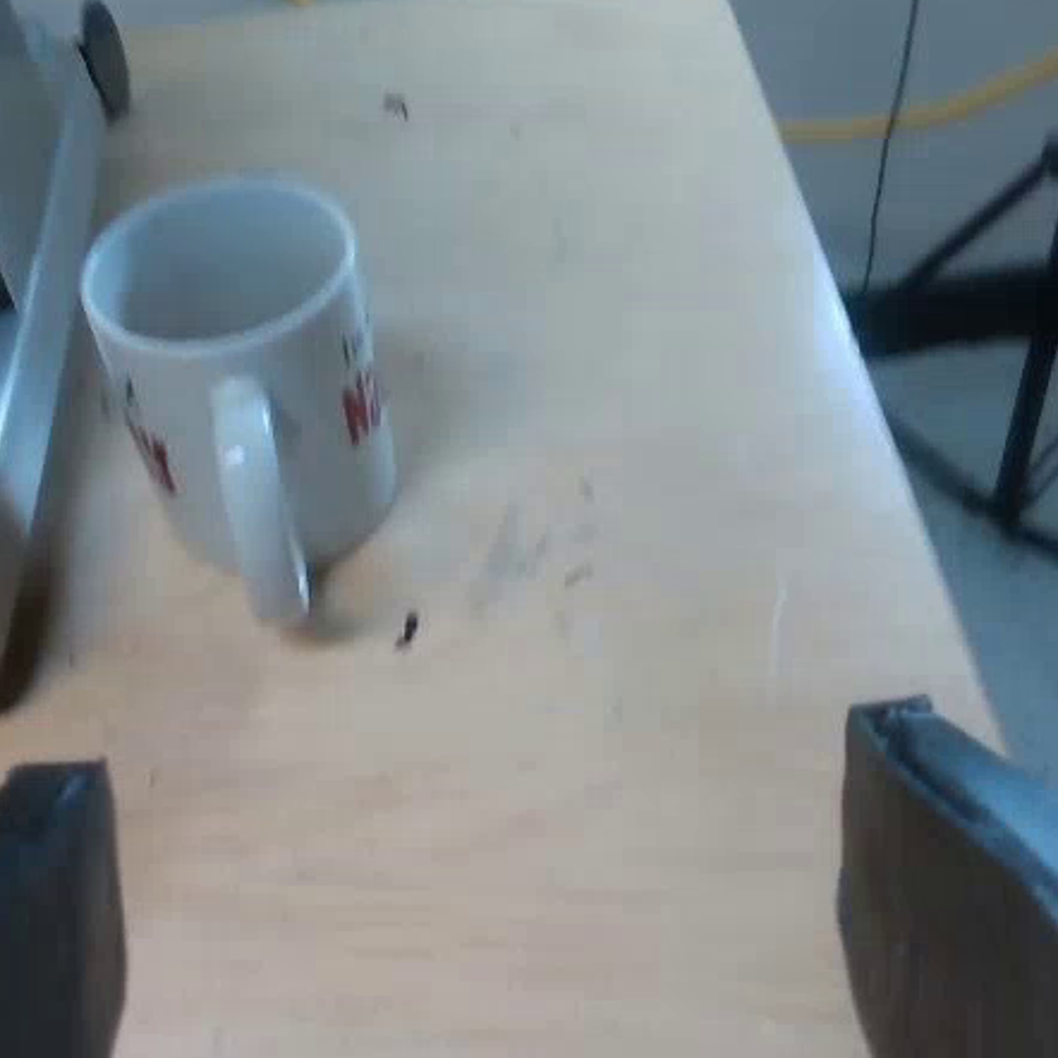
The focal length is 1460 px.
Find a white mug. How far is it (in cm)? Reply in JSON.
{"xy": [247, 379], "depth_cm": 40.9}
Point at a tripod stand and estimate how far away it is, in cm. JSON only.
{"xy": [1037, 369], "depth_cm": 129.8}
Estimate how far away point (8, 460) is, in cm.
45.6
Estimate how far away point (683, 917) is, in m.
0.38
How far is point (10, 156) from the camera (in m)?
0.51
